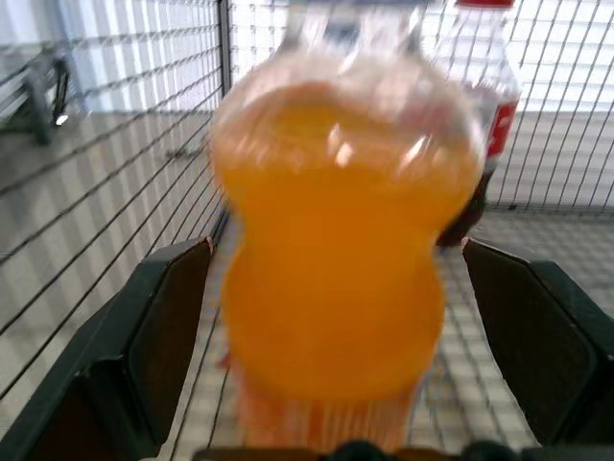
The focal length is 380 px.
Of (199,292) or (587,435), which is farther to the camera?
(199,292)

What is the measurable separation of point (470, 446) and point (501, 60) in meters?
0.234

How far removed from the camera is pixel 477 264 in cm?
9.6

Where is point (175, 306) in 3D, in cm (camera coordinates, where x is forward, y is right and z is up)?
(7.6, -2.6, -1.5)

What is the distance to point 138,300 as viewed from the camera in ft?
0.225

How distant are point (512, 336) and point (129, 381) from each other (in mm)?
76

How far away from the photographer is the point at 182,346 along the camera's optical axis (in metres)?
0.080

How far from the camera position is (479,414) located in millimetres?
167

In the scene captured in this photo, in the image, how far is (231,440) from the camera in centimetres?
14.9

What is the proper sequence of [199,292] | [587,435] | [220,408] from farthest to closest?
1. [220,408]
2. [199,292]
3. [587,435]

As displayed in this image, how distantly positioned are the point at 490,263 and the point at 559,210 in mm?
300

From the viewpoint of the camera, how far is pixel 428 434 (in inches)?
6.21

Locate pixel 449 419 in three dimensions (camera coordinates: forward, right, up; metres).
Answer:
(0.164, 0.062, -0.082)

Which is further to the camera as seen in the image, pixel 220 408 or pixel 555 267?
pixel 220 408

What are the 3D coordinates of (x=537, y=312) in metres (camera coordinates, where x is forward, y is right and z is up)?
(0.073, 0.045, -0.016)

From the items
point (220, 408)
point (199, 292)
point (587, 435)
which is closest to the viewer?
point (587, 435)

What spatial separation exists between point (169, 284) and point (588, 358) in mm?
75

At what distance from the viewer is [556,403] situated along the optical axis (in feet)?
0.224

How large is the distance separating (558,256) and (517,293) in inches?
9.36

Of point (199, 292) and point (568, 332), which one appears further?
point (199, 292)

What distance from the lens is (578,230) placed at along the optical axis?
307mm

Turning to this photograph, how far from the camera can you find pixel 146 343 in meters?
0.064
